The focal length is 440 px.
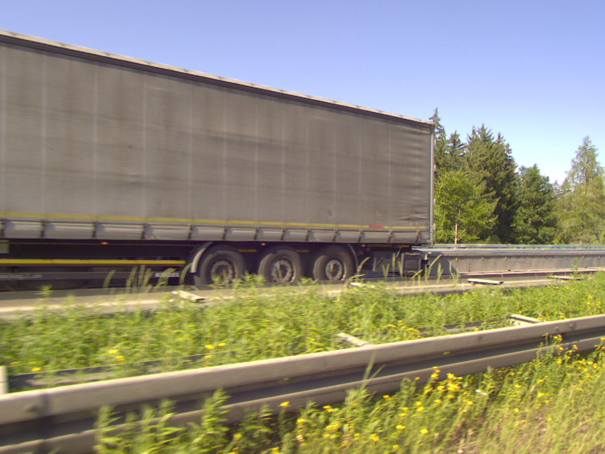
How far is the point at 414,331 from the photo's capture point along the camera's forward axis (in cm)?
323

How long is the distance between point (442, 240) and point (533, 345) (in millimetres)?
7944

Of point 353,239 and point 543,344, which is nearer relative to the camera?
point 543,344

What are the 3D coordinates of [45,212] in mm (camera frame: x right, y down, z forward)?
(-3912, -209, 6601)

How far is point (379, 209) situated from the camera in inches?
404

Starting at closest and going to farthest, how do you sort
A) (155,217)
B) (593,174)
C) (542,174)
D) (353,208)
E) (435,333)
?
1. (435,333)
2. (155,217)
3. (353,208)
4. (593,174)
5. (542,174)

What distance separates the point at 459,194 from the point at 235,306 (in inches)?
383

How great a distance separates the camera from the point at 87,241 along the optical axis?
7.29 m

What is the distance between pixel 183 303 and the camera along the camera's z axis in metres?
3.26

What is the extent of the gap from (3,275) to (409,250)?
874cm

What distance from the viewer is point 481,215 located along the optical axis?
1069 inches

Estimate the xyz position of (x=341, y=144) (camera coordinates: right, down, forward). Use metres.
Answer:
(0.84, -1.70, 9.69)

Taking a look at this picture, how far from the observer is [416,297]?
4.32m

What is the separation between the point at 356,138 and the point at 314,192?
5.29 ft

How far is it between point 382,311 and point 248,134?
5.59 meters

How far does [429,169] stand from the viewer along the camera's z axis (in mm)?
11116

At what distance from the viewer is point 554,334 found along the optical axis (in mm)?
3977

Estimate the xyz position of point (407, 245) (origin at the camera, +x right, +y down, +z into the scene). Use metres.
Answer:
(2.73, 0.47, 11.69)

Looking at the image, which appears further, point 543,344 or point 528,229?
point 528,229

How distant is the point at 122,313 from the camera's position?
305cm

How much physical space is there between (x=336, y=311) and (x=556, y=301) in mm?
2449

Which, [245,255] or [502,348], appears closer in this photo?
[502,348]

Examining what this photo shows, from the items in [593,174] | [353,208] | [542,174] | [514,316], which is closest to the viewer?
[514,316]
